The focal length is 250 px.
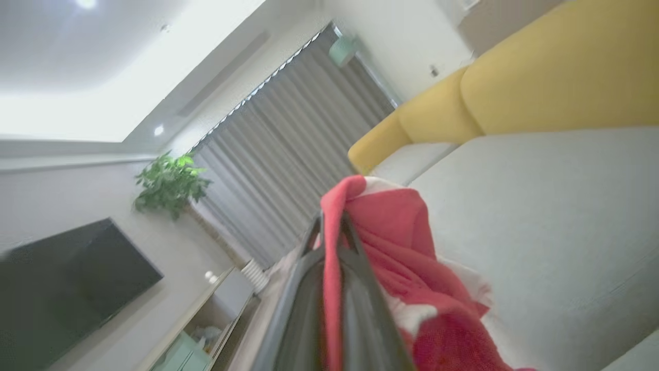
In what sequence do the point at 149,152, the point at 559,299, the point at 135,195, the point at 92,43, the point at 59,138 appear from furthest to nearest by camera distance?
1. the point at 149,152
2. the point at 135,195
3. the point at 59,138
4. the point at 92,43
5. the point at 559,299

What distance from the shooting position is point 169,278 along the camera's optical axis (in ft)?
7.836

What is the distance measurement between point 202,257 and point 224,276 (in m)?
0.537

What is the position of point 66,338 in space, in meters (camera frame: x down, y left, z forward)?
(0.849, 1.571, 1.399)

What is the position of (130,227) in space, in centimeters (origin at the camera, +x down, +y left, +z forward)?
(30.0, 193.7, 239.3)

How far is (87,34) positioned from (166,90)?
0.932m

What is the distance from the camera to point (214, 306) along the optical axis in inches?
88.29

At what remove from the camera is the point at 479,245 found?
670mm

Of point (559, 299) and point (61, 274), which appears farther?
point (61, 274)

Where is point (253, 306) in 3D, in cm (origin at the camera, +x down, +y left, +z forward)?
(121.1, 84.6, 276.1)

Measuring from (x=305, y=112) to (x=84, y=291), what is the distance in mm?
2884

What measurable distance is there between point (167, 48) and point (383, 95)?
2502mm

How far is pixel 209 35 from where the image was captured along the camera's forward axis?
8.130 ft

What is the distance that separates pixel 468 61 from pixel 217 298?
8.781 feet

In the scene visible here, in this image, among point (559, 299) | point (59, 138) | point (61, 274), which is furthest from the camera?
point (59, 138)

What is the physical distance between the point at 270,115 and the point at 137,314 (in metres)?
2.654

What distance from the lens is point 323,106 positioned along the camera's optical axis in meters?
3.428

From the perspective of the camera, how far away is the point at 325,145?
351.3 centimetres

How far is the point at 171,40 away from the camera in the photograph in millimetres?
2248

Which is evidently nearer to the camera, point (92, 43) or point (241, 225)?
point (92, 43)

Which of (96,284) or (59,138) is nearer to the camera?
(96,284)

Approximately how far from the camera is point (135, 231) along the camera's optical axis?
7.902 feet

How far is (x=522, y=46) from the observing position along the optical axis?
87.1 cm
